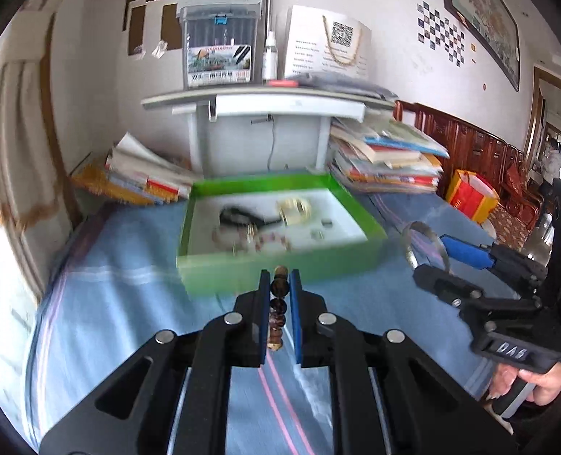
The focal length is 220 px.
the spot at pixel (254, 171) camera depth - 64.5 cm.
the spot at pixel (184, 160) camera depth - 53.1 cm.
the spot at pixel (100, 215) camera depth - 39.5 cm.
